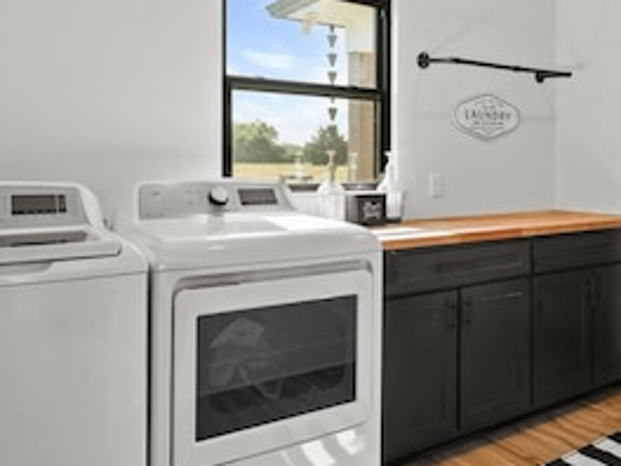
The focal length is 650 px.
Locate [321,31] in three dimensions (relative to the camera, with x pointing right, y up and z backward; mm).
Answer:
(63, 928, -2941)

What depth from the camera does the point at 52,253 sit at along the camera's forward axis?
1667 mm

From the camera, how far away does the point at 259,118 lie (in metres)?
2.83

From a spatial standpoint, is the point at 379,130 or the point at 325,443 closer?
the point at 325,443

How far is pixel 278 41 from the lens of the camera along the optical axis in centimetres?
285

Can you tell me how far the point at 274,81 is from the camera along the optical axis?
283 centimetres

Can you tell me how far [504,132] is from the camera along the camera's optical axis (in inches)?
134

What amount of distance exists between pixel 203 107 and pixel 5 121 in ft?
2.15

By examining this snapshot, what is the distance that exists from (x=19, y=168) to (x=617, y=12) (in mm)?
2847

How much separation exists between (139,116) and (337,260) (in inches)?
40.3

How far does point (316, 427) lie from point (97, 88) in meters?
1.41

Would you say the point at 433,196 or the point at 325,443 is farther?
the point at 433,196

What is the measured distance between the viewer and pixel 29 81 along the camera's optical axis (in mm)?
2346

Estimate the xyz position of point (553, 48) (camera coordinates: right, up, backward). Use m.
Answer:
(1.44, 1.09, -3.56)

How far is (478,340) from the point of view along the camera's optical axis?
2.62 metres

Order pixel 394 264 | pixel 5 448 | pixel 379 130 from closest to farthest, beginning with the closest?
pixel 5 448 → pixel 394 264 → pixel 379 130

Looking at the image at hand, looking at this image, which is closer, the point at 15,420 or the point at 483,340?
the point at 15,420

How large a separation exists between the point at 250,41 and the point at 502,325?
1.61 m

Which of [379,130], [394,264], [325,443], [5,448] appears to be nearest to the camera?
[5,448]

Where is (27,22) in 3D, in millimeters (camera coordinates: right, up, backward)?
(-917, 716, -2327)

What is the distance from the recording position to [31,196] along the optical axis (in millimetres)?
2037

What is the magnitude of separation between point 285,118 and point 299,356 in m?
1.28

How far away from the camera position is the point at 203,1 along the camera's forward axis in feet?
8.51
